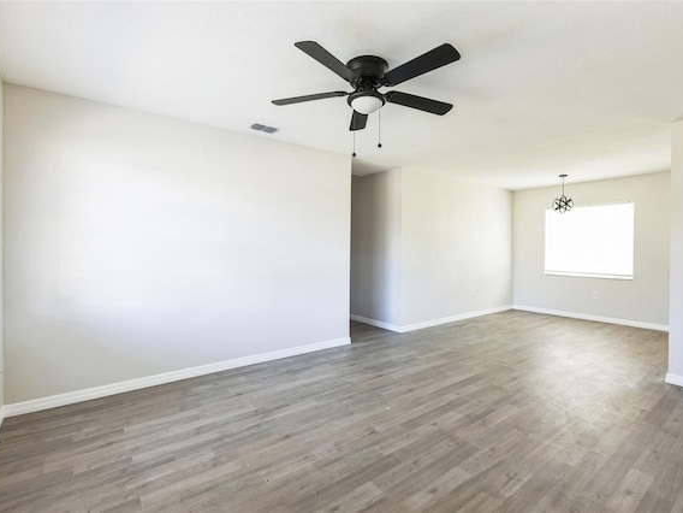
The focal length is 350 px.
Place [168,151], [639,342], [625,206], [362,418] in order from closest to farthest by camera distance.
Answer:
[362,418]
[168,151]
[639,342]
[625,206]

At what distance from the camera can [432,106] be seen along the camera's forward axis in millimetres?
2350

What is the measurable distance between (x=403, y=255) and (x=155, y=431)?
394 centimetres

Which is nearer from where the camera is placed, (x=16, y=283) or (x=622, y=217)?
(x=16, y=283)

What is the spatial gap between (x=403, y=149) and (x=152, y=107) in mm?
2798

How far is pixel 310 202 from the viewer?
445cm

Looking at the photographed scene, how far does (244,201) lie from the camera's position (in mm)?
3918

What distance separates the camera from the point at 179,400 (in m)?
3.10

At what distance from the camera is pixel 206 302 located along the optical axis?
371 cm

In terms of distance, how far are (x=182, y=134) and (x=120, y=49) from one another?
48.6 inches

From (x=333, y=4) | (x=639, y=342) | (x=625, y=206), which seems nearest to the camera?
(x=333, y=4)

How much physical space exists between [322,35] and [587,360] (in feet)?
14.7

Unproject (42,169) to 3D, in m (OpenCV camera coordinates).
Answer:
(-2.44, -0.71, 2.94)

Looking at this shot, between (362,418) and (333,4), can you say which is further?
(362,418)

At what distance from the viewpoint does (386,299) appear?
5.75m

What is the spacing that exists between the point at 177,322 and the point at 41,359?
3.39 ft

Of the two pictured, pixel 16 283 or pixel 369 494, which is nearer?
pixel 369 494

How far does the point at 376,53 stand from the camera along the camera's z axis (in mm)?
2221

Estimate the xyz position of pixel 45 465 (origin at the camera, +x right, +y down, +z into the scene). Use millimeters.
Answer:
(-1825, 1287, 2218)

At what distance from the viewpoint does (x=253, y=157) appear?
3.97 m

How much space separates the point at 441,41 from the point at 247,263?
113 inches

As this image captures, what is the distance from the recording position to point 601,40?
2019 mm

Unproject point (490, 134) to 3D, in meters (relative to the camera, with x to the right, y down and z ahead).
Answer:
(1.64, -1.34, 3.78)
